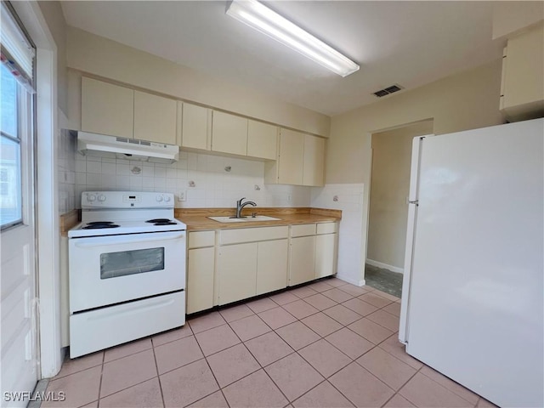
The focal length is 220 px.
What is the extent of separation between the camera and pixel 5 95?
3.54 ft

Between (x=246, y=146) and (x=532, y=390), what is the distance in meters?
2.73

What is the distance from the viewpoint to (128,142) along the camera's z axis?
187cm

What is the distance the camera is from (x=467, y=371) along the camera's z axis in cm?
139

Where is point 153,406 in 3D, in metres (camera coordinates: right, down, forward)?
(-0.64, 1.10, 1.20)

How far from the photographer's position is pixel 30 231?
123 centimetres

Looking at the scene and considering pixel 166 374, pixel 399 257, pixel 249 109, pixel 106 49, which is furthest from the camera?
pixel 399 257

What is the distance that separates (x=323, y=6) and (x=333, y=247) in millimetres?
2592

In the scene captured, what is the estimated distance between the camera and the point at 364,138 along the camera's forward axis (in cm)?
288

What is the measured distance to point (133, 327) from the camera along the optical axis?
1.67 m

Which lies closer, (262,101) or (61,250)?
(61,250)

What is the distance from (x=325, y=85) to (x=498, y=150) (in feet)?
5.33

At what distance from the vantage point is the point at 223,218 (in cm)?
263

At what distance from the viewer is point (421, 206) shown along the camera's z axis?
5.27ft

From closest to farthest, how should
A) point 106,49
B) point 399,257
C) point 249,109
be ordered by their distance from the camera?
point 106,49
point 249,109
point 399,257

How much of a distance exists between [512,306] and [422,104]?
6.45ft

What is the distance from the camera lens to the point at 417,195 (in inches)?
65.1

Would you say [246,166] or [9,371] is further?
[246,166]

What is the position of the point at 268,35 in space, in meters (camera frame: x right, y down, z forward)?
(-0.03, -1.18, 1.54)

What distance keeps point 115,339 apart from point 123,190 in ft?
4.12

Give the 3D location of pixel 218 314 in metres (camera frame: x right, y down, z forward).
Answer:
(-0.52, 1.08, 2.16)

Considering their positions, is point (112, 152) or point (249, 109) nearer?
point (112, 152)

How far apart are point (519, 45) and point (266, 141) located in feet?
6.88
